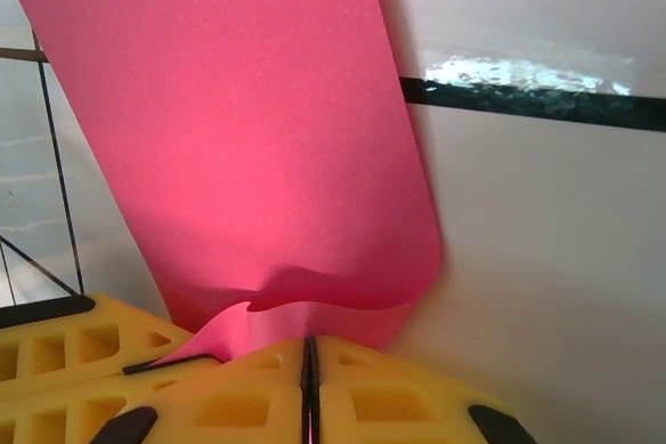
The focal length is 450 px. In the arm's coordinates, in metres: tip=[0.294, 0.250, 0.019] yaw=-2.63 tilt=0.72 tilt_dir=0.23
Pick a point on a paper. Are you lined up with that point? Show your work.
Paper: pixel (234, 110)
Spot straight below the gripper: (334, 342)
Gap right in the image ≈ -0.023 m
Gap up in the image ≈ 0.051 m
Image right, in the arm's axes = (cos(yaw), sin(yaw)) = (cos(-2.63), sin(-2.63)) = (-0.872, -0.490)
Image up, in the arm's axes = (-sin(yaw), cos(yaw)) = (0.490, -0.872)
Move = gap right * image right + gap up * image up = -0.023 * (-0.872, -0.490) + 0.051 * (0.490, -0.872) = (0.045, -0.033) m
Target = tip + move = (0.294, 0.250) + (0.045, -0.033) = (0.339, 0.217) m
Length of the move = sqrt(0.045^2 + (-0.033)^2) = 0.056 m
Lined up (within 0.02 m)? 0.056 >= 0.02, so no
